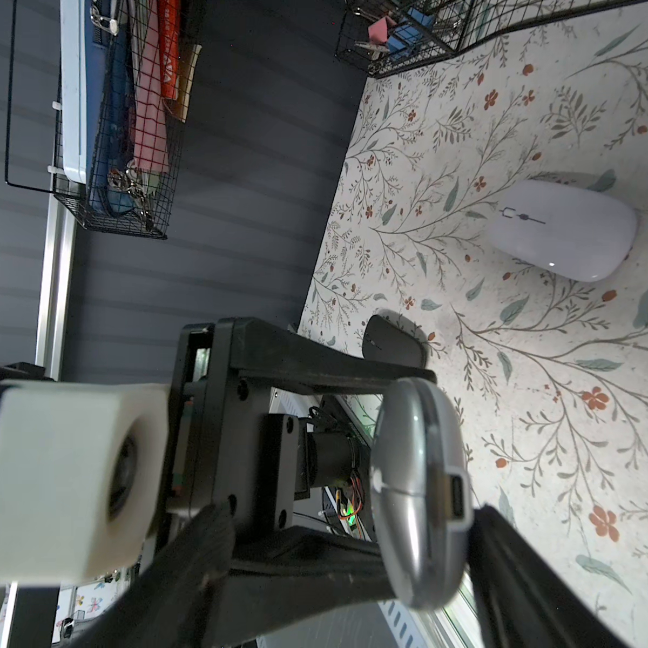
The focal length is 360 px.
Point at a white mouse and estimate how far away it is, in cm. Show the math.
Pixel: (567, 230)
Edges: (500, 204), (629, 252)
Size in pixels = √((629 − 500)² + (252 − 204)²) = 138 px
True size ≈ 10.0 cm
Depth = focal length × true size / size in pixels = 360 × 10.0 / 138 = 26.1 cm
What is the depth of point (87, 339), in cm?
57.5
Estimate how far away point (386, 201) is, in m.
0.487
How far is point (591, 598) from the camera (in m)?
0.237
